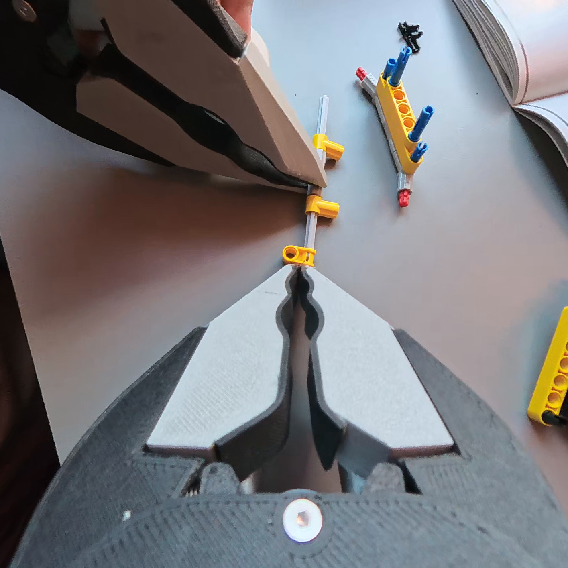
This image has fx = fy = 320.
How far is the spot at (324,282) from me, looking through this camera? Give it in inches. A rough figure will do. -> 5
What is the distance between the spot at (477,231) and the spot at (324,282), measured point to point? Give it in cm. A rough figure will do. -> 10
